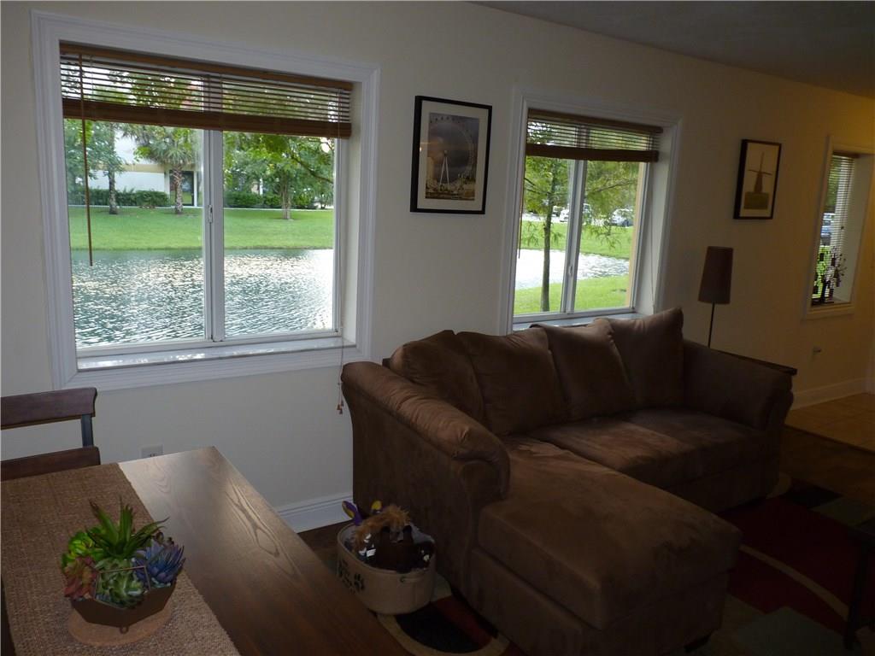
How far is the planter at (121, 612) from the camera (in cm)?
133.3
